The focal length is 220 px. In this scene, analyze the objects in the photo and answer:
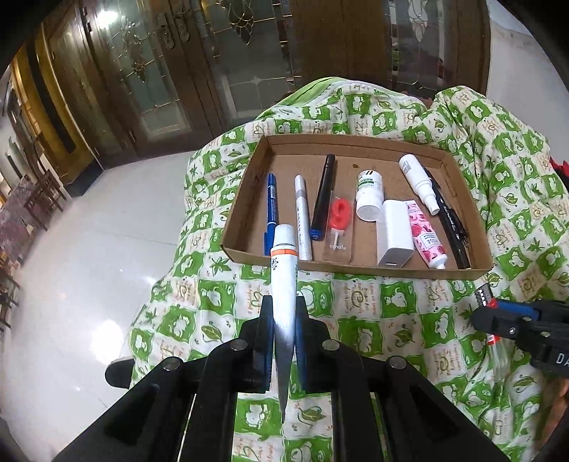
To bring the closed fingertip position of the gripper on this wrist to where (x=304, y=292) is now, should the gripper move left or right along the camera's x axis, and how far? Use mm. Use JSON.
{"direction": "right", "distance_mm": 23}

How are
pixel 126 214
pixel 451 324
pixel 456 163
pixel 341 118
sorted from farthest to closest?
pixel 126 214, pixel 341 118, pixel 456 163, pixel 451 324

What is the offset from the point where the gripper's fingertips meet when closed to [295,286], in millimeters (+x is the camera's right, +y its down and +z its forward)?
(8, -13, -22)

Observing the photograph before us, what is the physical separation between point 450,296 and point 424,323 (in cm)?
4.8

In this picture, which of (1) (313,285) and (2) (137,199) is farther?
(2) (137,199)

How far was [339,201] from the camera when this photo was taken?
24.9 cm

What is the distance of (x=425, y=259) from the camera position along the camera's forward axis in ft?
0.659

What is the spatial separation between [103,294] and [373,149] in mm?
1274

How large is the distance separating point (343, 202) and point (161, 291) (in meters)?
0.248

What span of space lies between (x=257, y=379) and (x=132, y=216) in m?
1.441

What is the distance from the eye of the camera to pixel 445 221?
21.7 centimetres

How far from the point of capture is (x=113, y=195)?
1.373 meters

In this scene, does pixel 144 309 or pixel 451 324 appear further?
pixel 144 309

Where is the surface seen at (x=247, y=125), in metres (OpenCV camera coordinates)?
(-0.057, -0.203, 0.330)

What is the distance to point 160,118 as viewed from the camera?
4.069 feet

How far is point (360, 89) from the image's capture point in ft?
0.865

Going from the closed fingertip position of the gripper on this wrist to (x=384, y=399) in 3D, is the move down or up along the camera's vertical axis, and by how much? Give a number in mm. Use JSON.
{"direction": "down", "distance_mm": 18}

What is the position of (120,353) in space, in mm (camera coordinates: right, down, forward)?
(-683, 466, 655)

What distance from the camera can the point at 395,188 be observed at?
0.867ft

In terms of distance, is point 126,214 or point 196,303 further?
point 126,214

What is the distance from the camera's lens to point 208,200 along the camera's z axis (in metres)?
0.336

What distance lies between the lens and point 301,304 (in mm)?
106

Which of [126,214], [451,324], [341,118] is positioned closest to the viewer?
[451,324]

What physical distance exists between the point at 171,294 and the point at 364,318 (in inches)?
8.32

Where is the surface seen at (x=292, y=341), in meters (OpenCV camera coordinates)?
(0.006, 0.047, 0.098)

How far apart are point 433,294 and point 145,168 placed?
1958 mm

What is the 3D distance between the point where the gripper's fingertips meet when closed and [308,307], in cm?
7.6
